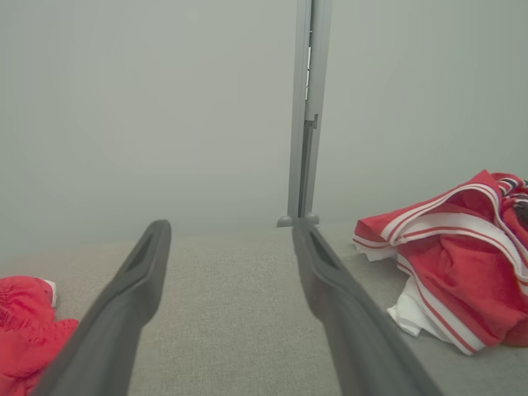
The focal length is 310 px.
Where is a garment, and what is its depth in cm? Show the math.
Pixel: (476, 242)
Endpoints: (445, 193), (504, 342)
Size in the image = √((504 − 445)² + (342 − 193)²) = 160 px
True size ≈ 13.3 cm
Distance from the camera = focal length × true size ÷ size in the image = 310 × 13.3 ÷ 160 = 25.8 cm
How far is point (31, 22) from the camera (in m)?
0.582
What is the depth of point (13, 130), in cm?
65.8
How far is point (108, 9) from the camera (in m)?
0.589
